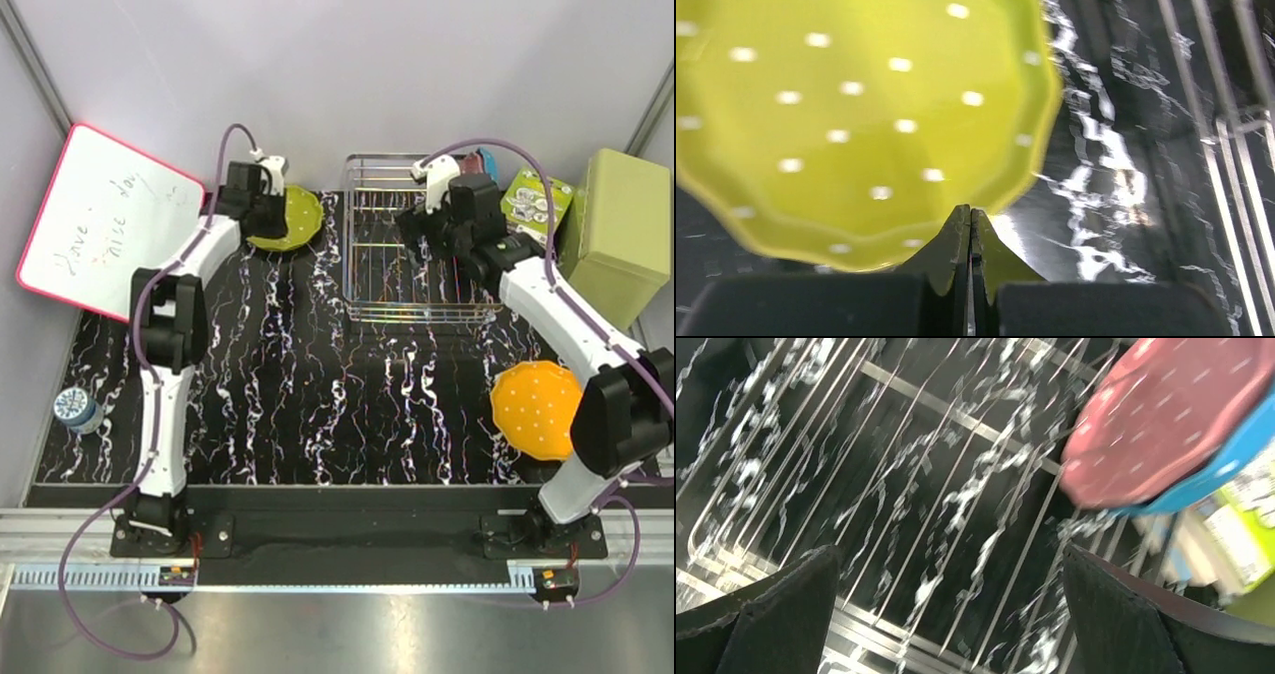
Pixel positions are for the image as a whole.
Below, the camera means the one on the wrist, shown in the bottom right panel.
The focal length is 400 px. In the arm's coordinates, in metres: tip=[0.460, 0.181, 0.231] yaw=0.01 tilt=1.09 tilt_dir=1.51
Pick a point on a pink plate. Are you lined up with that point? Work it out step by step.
Pink plate: pixel (1179, 393)
Where the gripper would land, going straight down: (916, 575)
Error right in the image ≈ 0.184 m
Error up in the image ≈ 0.128 m
Image right, in the arm's axes = (cos(yaw), sin(yaw)) = (cos(0.01), sin(0.01)) = (1.000, 0.010)
Image up, in the arm's axes = (-sin(yaw), cos(yaw)) = (-0.010, 1.000)
Move = error right · image right + error up · image up = 0.184 · (1.000, 0.010) + 0.128 · (-0.010, 1.000) = (0.183, 0.130) m
Target = tip + move = (0.460, 0.181) + (0.183, 0.130) = (0.643, 0.311) m
Length of the move = √(0.183² + 0.130²) = 0.224 m
Lined up (within 0.02 m)? 0.224 ≥ 0.02, so no
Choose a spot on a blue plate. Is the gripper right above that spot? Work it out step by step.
Blue plate: pixel (1234, 470)
Where the gripper would land, going straight down: (916, 575)
Error right in the image ≈ 0.179 m
Error up in the image ≈ 0.055 m
Image right, in the arm's axes = (cos(yaw), sin(yaw)) = (cos(0.01), sin(0.01)) = (1.000, 0.010)
Image up, in the arm's axes = (-sin(yaw), cos(yaw)) = (-0.010, 1.000)
Move = error right · image right + error up · image up = 0.179 · (1.000, 0.010) + 0.055 · (-0.010, 1.000) = (0.178, 0.057) m
Target = tip + move = (0.460, 0.181) + (0.178, 0.057) = (0.638, 0.238) m
Length of the move = √(0.178² + 0.057²) = 0.187 m
Lined up (within 0.02 m)? 0.187 ≥ 0.02, so no
